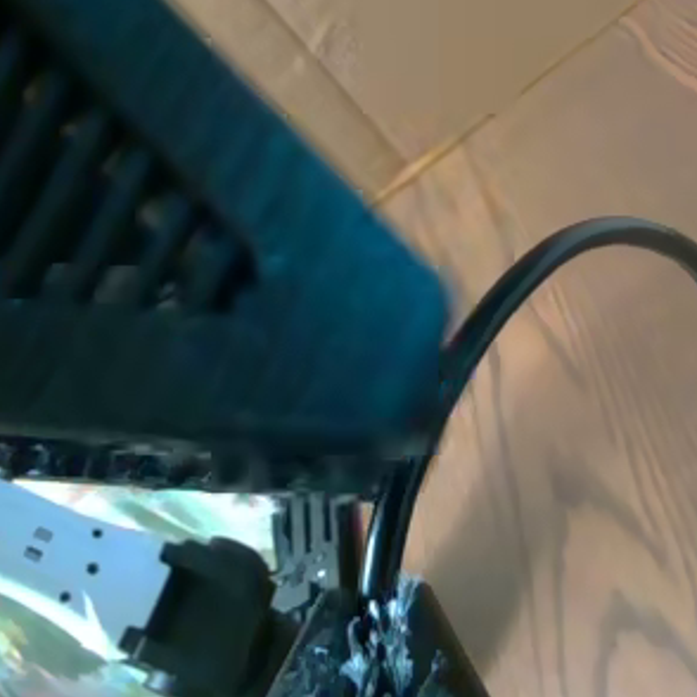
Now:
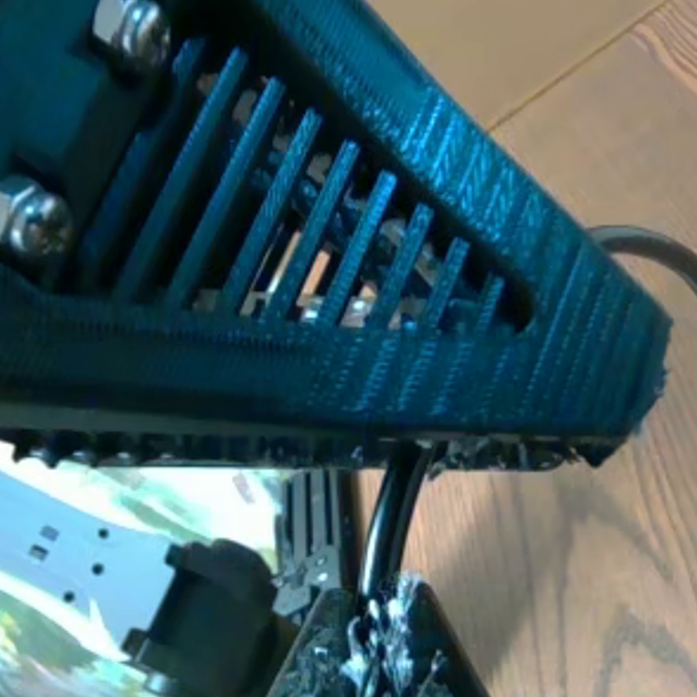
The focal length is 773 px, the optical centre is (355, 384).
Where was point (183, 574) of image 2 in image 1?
[179, 572]
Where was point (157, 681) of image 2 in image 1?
[158, 679]
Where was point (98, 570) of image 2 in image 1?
[93, 569]
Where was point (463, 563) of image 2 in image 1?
[459, 548]
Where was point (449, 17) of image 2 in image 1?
[435, 14]
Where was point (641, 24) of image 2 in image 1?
[626, 17]
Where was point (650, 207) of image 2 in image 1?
[638, 197]
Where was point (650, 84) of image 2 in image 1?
[636, 75]
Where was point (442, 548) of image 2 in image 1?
[439, 541]
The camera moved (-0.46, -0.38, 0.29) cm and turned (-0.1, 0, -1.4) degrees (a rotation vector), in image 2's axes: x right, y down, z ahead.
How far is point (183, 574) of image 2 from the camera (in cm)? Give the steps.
In image 1: (179, 572)
Lens distortion: small
Corrected for the turn = (179, 572) rotated by (0.1, 0, 1.4) degrees = (175, 566)
Shift in x = 175 - 183 = -8 px, too small to triangulate
Depth by eye: about 40.9 cm
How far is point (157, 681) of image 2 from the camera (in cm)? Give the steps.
In image 1: (158, 679)
Lens distortion: small
Corrected for the turn = (158, 679) rotated by (0.1, 0, 1.4) degrees = (151, 673)
Shift in y = 673 - 681 = -8 px, too small to triangulate
Depth by eye: about 39.7 cm
